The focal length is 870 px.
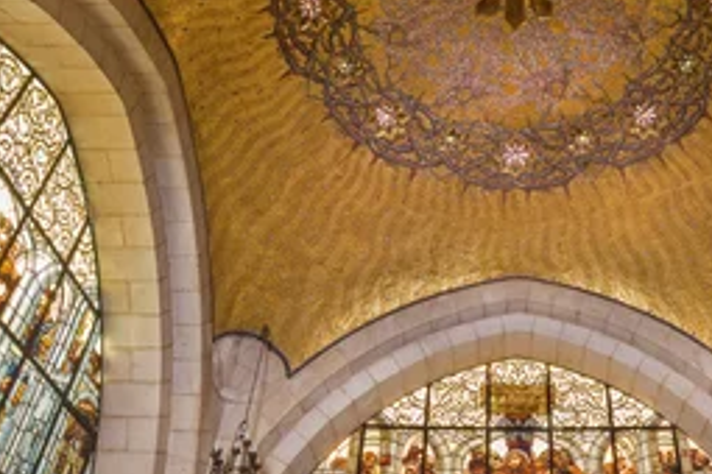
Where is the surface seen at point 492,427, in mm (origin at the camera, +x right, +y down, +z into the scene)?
(1845, 2557, 11552)

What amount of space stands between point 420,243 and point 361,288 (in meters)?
0.84

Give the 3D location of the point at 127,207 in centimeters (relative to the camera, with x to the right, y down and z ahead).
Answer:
(-206, -29, 870)

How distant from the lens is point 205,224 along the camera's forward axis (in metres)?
9.06

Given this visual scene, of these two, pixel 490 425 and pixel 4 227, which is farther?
pixel 490 425

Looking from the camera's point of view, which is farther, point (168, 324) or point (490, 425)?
point (490, 425)

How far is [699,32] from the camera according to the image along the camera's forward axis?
766 centimetres

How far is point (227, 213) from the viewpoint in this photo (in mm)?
9178

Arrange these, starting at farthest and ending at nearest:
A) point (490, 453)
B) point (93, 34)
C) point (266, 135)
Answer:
point (490, 453), point (266, 135), point (93, 34)

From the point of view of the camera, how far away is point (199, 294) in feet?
30.2

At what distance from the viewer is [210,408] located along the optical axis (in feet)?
31.3

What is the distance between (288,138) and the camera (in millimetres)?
8870

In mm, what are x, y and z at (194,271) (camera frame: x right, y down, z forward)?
(-1537, 335, 9128)

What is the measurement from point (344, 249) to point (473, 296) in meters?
1.74

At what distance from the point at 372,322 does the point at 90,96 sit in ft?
13.3

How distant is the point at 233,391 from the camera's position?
9742 mm

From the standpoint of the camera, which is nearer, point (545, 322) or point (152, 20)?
point (152, 20)

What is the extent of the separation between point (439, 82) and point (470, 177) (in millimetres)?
1200

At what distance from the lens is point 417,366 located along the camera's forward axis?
1026 cm

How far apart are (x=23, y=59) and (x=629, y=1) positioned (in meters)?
5.25

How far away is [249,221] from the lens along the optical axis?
9306 mm

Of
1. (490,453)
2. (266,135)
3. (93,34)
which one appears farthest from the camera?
(490,453)

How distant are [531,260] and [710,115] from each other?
286 centimetres
